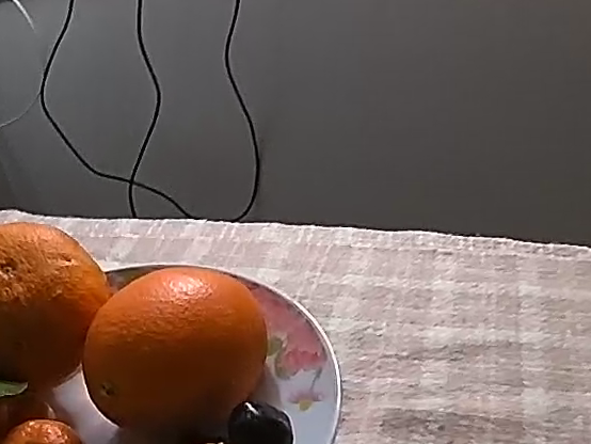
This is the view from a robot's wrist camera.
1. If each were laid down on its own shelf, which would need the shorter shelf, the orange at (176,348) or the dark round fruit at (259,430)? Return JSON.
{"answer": "the dark round fruit"}
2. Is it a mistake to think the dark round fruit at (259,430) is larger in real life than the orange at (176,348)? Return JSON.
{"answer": "yes"}
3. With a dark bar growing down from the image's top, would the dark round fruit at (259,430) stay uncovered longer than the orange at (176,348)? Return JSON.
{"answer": "yes"}
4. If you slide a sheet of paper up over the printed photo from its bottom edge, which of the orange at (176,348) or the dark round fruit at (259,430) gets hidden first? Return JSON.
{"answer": "the dark round fruit"}
